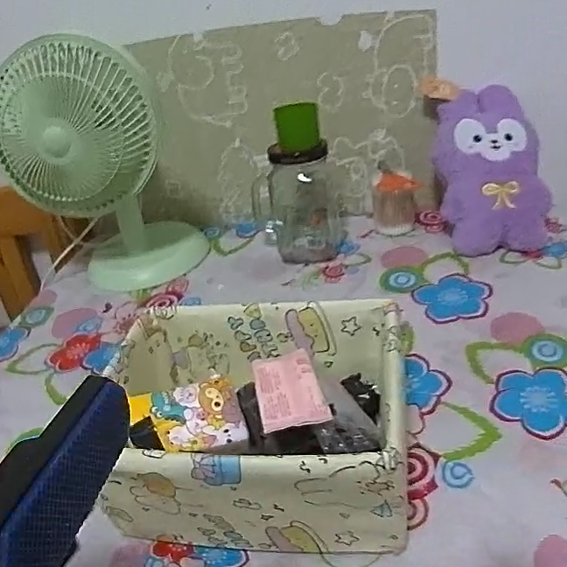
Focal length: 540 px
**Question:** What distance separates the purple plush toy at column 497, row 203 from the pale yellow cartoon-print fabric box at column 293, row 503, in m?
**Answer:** 0.442 metres

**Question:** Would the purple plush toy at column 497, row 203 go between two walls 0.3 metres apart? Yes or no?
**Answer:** yes

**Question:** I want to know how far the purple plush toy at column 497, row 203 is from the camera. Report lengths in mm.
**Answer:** 617 millimetres

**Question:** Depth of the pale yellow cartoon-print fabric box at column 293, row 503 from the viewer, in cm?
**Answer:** 26.7 centimetres

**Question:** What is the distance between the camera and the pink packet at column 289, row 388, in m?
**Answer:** 0.316 metres

